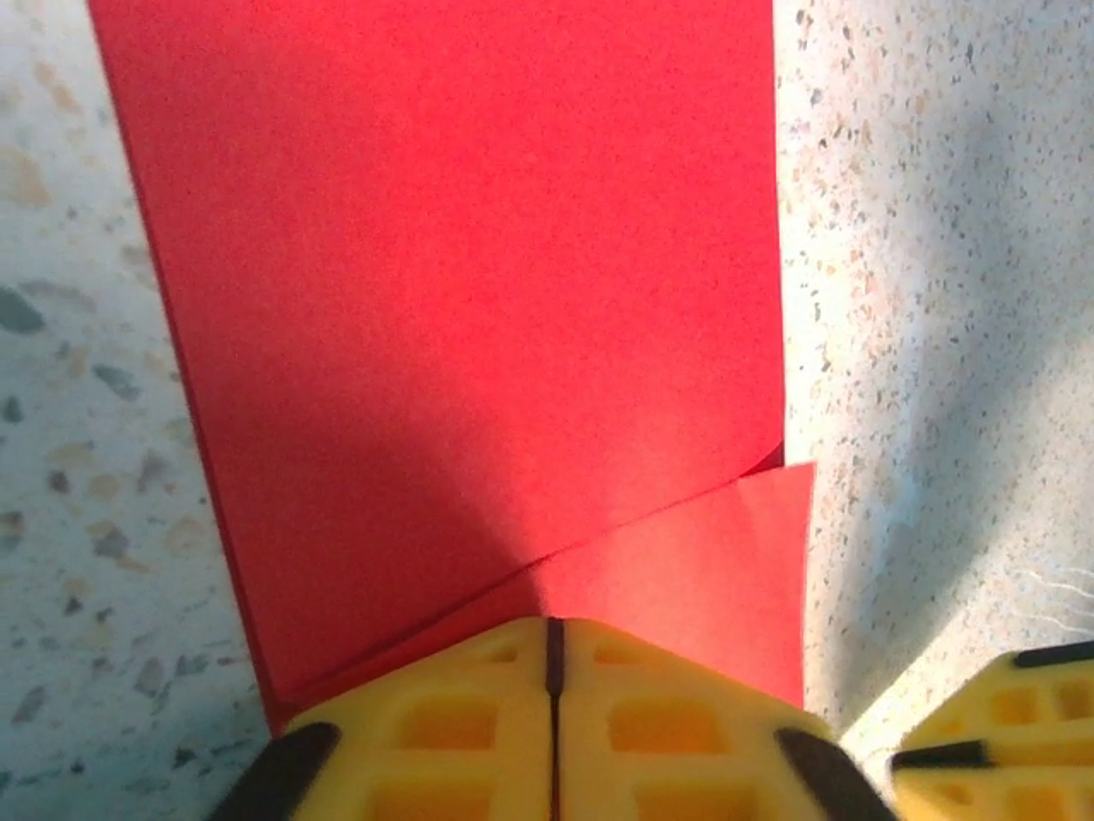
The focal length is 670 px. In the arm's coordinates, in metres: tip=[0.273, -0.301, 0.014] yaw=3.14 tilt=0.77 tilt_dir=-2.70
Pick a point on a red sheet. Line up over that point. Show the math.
Red sheet: at (465, 238)
Where the gripper would land: (540, 644)
Gap right in the picture ≈ -0.011 m
Gap up in the picture ≈ 0.056 m
Picture right, in the arm's axes = (cos(yaw), sin(yaw)) = (cos(3.14), sin(3.14)) = (-1.000, 0.002)
Picture up, in the arm's axes = (-sin(yaw), cos(yaw)) = (-0.002, -1.000)
Move = gap right * picture right + gap up * picture up = -0.011 * (-1.000, 0.002) + 0.056 * (-0.002, -1.000) = (0.011, -0.056) m
Target = tip + move = (0.273, -0.301) + (0.011, -0.056) = (0.284, -0.357) m
Length of the move = sqrt(0.011^2 + (-0.056)^2) = 0.057 m
Lined up to begin with (within 0.02 m)? 0.057 >= 0.02, so no
